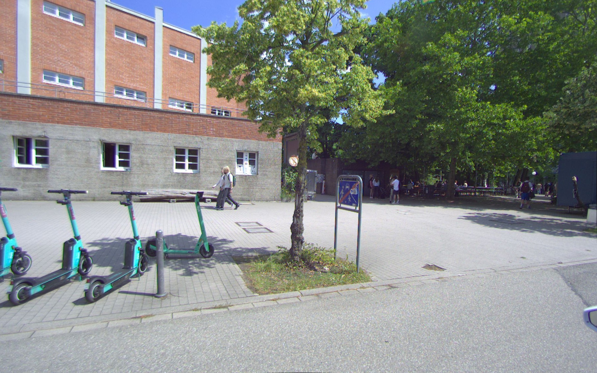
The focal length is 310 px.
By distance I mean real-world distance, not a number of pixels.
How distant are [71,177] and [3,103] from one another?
11.3 ft

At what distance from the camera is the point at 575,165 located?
591 inches

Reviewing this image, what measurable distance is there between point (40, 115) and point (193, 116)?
5874 millimetres

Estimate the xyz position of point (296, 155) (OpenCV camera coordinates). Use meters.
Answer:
(-0.07, -0.55, 5.27)

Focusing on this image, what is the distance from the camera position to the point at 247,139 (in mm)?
15904

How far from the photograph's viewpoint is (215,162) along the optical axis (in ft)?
50.1

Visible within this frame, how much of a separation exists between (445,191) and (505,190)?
1361cm

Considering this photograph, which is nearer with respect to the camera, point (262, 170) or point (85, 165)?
point (85, 165)

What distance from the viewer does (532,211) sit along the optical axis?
15112 mm

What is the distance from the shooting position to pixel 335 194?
5.50 metres

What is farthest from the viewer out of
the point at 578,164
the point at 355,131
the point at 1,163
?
the point at 355,131

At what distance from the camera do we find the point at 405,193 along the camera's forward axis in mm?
27938

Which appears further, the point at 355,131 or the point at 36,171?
the point at 355,131

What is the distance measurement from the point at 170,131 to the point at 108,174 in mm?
3211

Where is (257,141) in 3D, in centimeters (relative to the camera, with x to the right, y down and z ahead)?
(-226, -238, 1614)

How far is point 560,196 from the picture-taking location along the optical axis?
51.0 feet

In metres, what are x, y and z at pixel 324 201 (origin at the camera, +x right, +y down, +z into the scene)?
(1.28, 0.66, 16.33)

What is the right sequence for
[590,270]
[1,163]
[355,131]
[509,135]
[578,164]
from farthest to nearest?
[355,131] > [509,135] > [578,164] > [1,163] > [590,270]

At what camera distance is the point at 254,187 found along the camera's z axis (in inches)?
637

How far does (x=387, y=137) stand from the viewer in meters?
19.5

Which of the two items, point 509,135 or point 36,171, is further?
point 509,135

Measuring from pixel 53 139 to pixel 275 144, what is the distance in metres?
9.62

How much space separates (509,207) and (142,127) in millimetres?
18767
